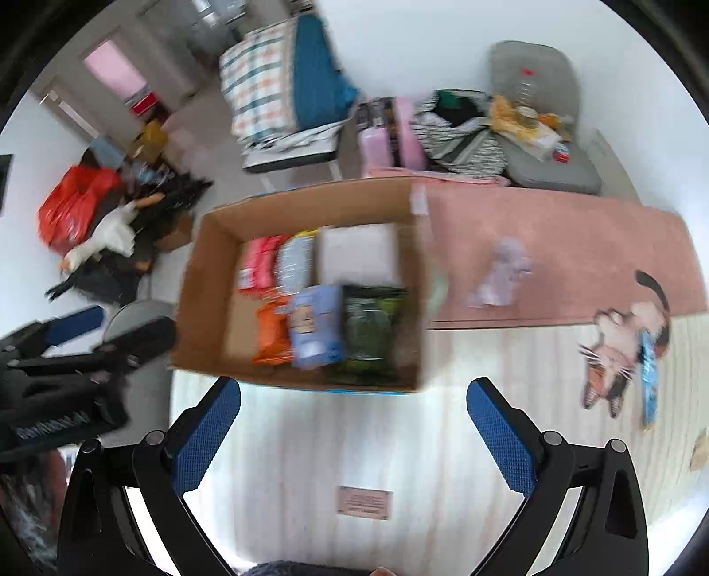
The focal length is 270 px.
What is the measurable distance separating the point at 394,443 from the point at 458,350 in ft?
0.496

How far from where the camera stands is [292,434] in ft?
1.185

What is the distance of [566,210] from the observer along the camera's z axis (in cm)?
35.2

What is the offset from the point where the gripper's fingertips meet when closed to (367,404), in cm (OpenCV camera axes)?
(1.9, 10.3, 22.2)

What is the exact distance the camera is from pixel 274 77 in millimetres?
755

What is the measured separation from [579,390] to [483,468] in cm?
18.0

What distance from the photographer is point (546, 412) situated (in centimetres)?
28.2

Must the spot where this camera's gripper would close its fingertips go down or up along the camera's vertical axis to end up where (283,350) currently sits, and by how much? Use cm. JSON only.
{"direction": "down", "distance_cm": 3.0}

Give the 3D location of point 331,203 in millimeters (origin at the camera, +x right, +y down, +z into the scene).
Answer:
(-30, -139, 370)

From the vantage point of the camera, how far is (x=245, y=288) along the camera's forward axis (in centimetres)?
40.8

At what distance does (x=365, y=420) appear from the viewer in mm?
345

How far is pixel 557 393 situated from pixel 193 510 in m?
0.663

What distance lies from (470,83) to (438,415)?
3.806 ft

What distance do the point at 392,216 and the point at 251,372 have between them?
0.321 m

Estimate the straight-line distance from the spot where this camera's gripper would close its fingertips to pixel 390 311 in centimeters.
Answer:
20.1

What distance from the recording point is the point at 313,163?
98.4cm

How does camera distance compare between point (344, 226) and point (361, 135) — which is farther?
point (361, 135)

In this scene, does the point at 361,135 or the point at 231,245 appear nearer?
the point at 231,245

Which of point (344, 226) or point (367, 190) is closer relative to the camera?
point (367, 190)

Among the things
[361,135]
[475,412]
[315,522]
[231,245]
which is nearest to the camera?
[475,412]

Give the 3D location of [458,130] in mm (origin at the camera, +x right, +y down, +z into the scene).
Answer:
(387, -619, 799)

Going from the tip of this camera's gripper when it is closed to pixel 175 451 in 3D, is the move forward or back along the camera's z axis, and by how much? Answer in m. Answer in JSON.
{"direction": "back", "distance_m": 0.068}

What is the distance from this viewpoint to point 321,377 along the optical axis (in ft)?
1.121

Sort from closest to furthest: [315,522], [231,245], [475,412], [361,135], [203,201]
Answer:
[475,412]
[315,522]
[231,245]
[361,135]
[203,201]

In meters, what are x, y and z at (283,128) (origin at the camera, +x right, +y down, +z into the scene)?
(-0.271, -0.682, 0.902)

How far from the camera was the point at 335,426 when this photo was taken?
0.351 m

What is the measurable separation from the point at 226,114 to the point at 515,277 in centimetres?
310.0
